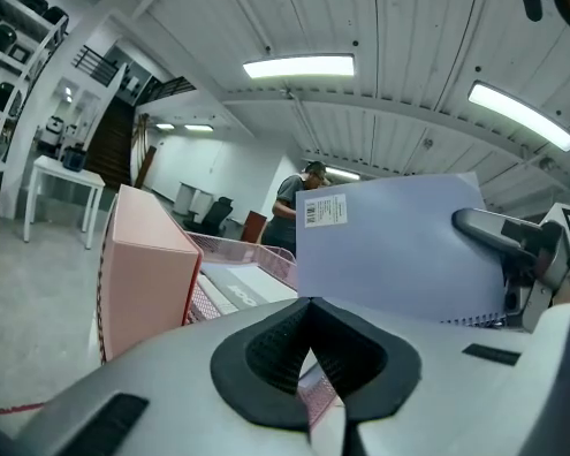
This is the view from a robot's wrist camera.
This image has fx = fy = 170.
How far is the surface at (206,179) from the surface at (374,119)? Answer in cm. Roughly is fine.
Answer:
As the crow flies, the surface at (206,179) to the surface at (374,119) is 388 centimeters.
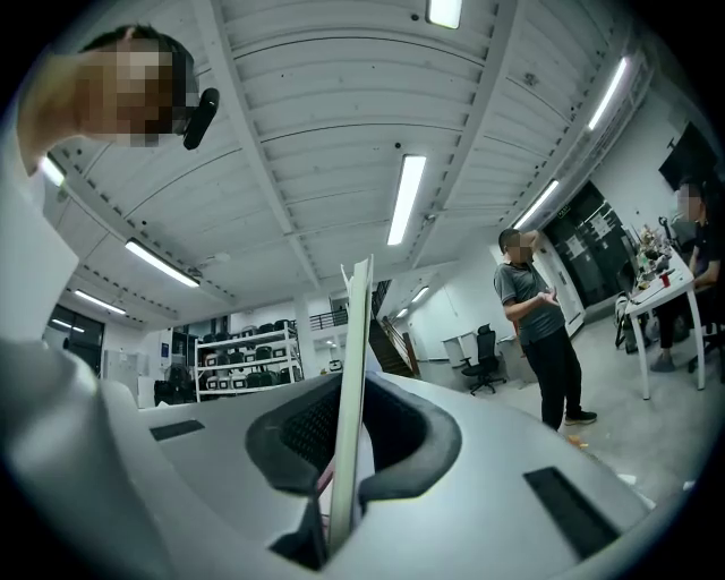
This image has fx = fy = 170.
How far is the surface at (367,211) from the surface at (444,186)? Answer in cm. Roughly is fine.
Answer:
As the crow flies, the surface at (367,211) to the surface at (444,186) is 107 centimeters.
